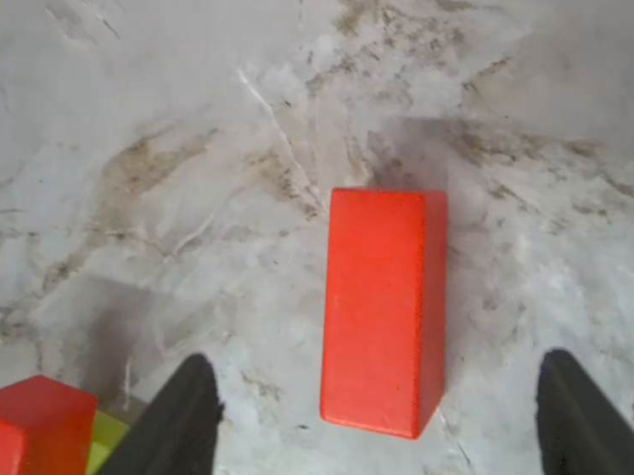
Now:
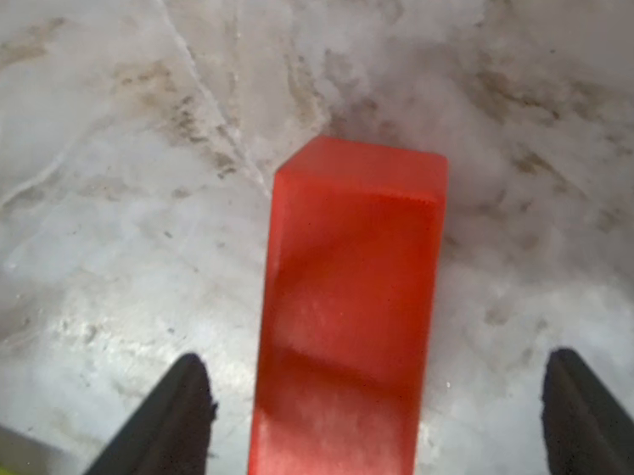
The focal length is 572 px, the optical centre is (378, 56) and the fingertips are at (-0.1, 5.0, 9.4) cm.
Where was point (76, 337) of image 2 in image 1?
[218, 340]
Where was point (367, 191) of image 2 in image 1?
[383, 214]
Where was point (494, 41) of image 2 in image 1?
[469, 115]
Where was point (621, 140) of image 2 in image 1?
[557, 170]
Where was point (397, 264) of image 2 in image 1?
[406, 262]
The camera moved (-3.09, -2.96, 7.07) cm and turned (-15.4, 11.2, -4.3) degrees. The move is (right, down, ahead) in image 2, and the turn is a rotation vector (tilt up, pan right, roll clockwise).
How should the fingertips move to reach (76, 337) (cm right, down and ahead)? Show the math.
Match in image 1: (218, 340)
Lens distortion: small
With the camera's turn undone = (218, 340) rotated by (15.4, -11.2, 4.3) degrees = (94, 165)
Shift in y = 165 − 337 = -172 px
Pixels from centre = 165 − 56 = 109 px
Depth = (focal length × move down − pixels from centre × move ahead) / shift = (572 × (-2.96) − 109 × 7.07) / (-172) = (-1693.12 − 770.63) / (-172) = -2463.75 / (-172) = 14.3 cm
Right of the camera ≈ -7.5 cm
Down from the camera ≈ 6.6 cm
Offset = (right, down, depth) − fingertips = (-7.5, 6.6, 14.3) − (-0.1, 5.0, 9.4) = (-7.4, 1.6, 4.9) cm
Would closing now pinch that exact spot? no
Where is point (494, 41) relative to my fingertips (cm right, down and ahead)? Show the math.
Match in image 1: (469, 115)
Lens distortion: small
With the camera's turn undone = (469, 115) rotated by (15.4, -11.2, 4.3) degrees = (357, -38)
Shift in x = 357 − 494 = -137 px
Pixels from centre = 357 − 378 = -21 px
Depth = (focal length × move right − pixels from centre × move ahead) / shift = (572 × (-3.09) − (-21) × 7.07) / (-137) = (-1767.48 − (-148.47)) / (-137) = -1619.01 / (-137) = 11.8 cm
Right of the camera = (x − centre x) × depth / focal length = (494 − 378) × 11.8 / 572 = 2.4 cm
Down from the camera = (y − centre y) × depth / focal length = (41 − 56) × 11.8 / 572 = -0.3 cm
Offset = (right, down, depth) − fingertips = (2.4, -0.3, 11.8) − (-0.1, 5.0, 9.4) = (2.5, -5.3, 2.4) cm
Would closing now pinch that exact spot? no
